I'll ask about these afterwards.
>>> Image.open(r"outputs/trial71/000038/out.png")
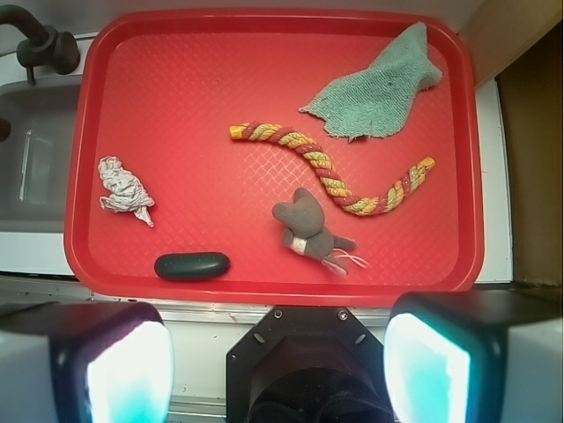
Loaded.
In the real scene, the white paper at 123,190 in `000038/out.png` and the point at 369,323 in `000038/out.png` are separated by 11 inches, point to point.
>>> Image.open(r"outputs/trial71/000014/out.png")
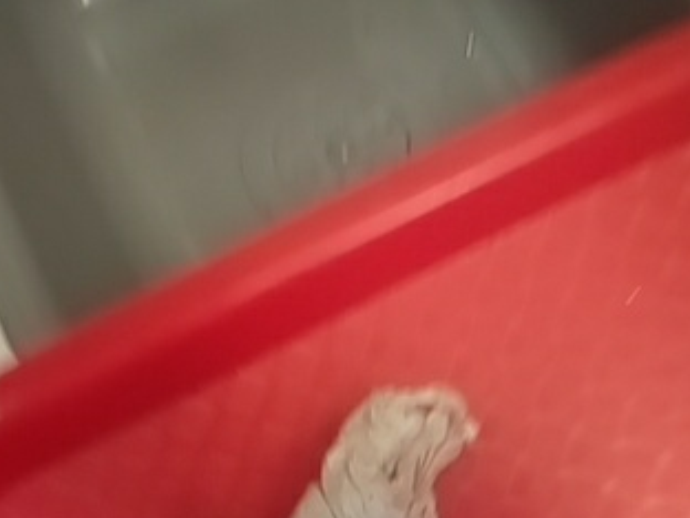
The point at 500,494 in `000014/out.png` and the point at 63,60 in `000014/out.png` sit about 6 inches from each other.
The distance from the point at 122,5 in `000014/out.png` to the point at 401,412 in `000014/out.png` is 6 inches.
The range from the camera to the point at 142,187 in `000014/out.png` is 8 inches.
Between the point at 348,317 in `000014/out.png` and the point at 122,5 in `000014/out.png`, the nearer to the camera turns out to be the point at 348,317 in `000014/out.png`.
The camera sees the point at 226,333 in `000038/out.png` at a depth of 11 inches.
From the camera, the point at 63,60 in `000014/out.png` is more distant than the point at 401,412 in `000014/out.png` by 3 inches.
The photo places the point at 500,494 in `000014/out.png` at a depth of 5 inches.
